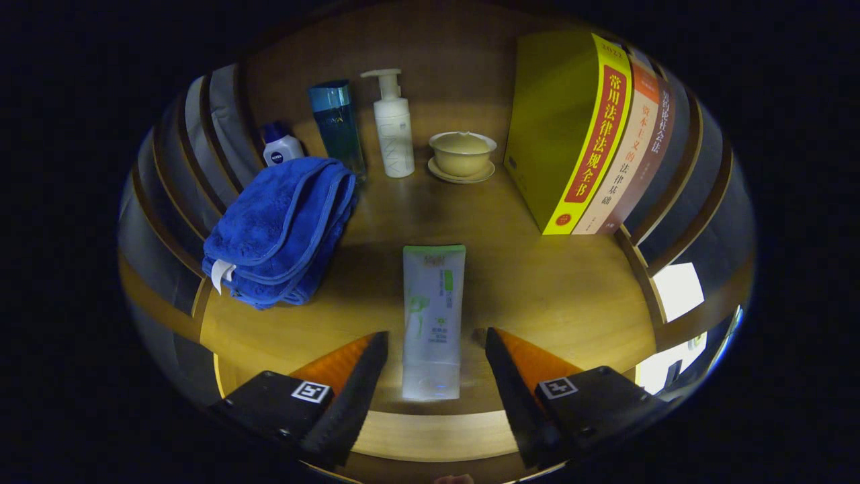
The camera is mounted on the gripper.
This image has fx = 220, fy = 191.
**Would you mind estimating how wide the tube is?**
41 millimetres

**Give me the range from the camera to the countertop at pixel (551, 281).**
185 millimetres

